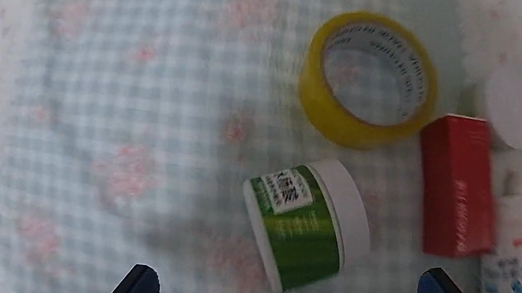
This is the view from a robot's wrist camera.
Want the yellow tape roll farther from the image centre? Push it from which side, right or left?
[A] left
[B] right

[A]

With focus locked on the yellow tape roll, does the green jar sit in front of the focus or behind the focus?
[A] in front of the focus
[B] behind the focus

[A]

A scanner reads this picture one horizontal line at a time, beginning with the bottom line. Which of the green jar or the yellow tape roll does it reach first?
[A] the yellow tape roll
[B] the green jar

[B]

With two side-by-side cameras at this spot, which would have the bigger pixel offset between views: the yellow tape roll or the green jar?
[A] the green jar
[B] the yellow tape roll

[A]

